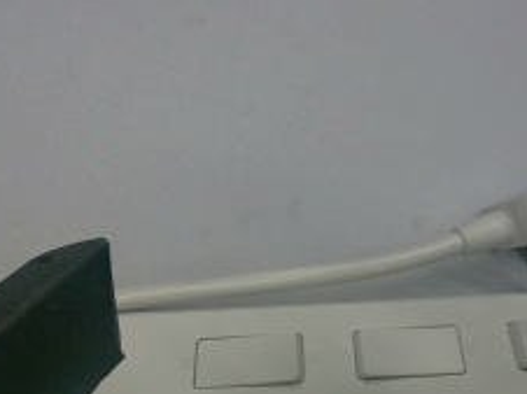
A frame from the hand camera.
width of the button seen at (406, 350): 0.5 inches
